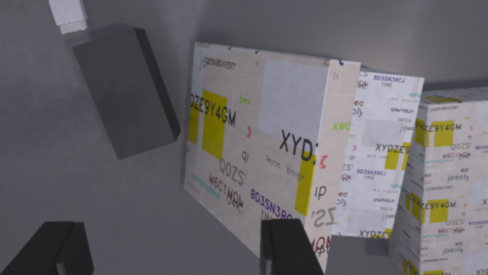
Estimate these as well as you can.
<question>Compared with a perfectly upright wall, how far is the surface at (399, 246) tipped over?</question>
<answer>~0°</answer>
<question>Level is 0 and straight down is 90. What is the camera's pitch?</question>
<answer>~76°</answer>
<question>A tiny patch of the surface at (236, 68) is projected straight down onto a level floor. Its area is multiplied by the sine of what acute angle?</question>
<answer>~28°</answer>
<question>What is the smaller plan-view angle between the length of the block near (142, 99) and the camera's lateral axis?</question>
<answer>~73°</answer>
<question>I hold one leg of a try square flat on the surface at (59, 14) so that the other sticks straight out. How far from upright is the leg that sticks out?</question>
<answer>~0°</answer>
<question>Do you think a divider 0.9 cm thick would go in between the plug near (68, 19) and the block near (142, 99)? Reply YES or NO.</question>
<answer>YES</answer>
